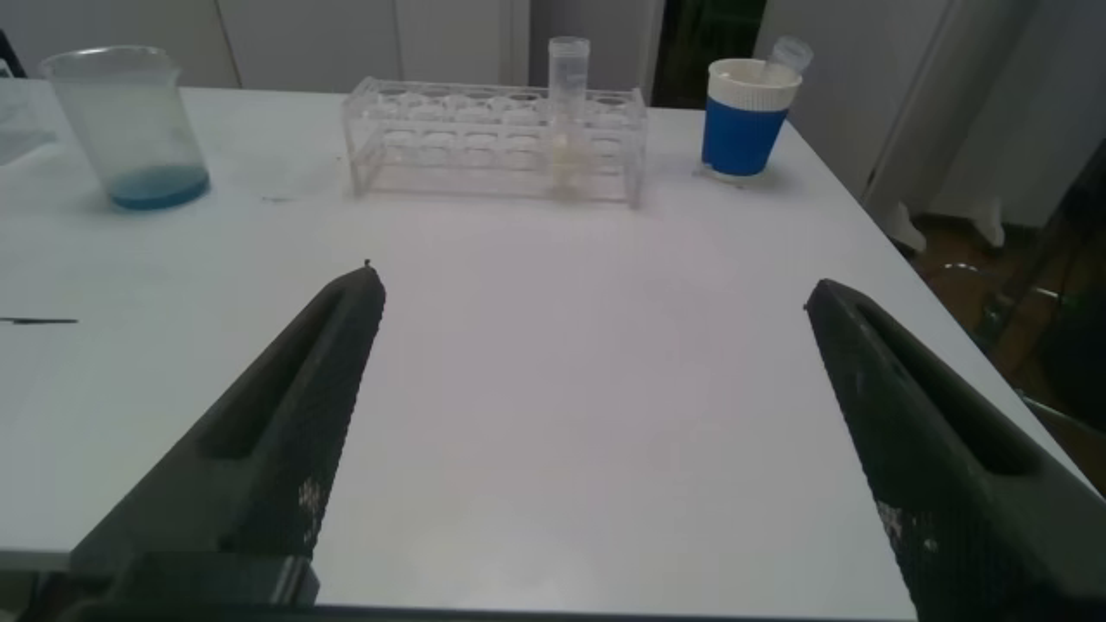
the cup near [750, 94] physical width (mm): 64
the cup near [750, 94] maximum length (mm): 104
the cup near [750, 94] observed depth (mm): 455
